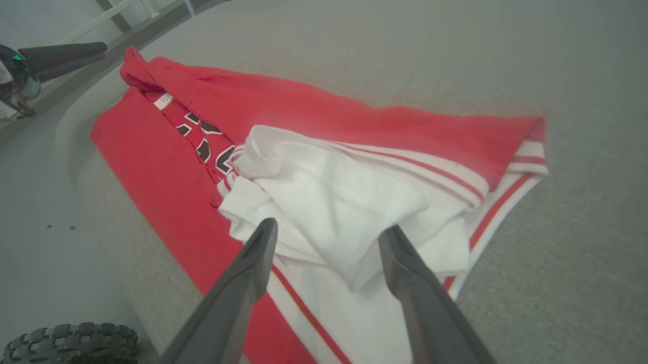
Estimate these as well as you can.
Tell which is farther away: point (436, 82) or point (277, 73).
point (277, 73)

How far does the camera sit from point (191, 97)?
26.2 cm

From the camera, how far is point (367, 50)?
25.7 cm

